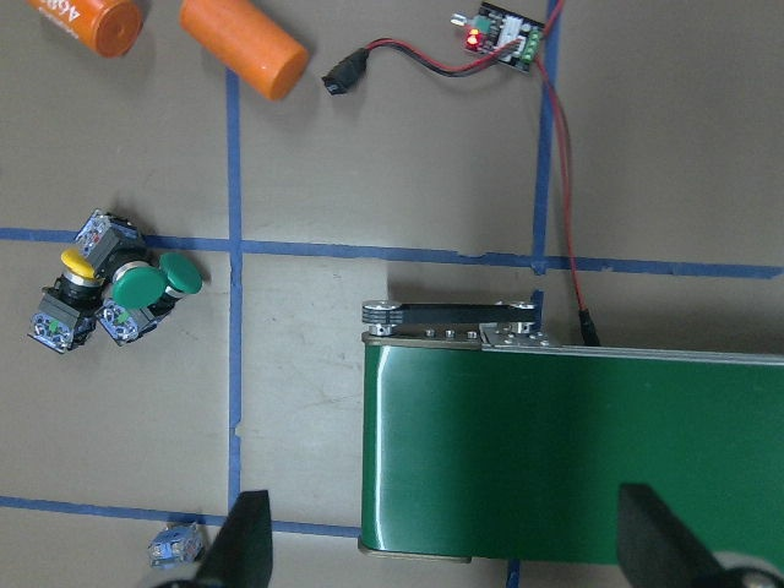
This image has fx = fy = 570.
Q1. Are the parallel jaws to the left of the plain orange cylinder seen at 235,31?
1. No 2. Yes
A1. 1.

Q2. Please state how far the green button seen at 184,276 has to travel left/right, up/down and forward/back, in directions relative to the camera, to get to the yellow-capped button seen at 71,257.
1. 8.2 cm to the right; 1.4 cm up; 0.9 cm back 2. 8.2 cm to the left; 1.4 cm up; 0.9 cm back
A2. 2.

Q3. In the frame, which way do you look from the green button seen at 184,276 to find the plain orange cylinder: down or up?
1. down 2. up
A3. 2.

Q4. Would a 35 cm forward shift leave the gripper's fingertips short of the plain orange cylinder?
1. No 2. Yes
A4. 1.

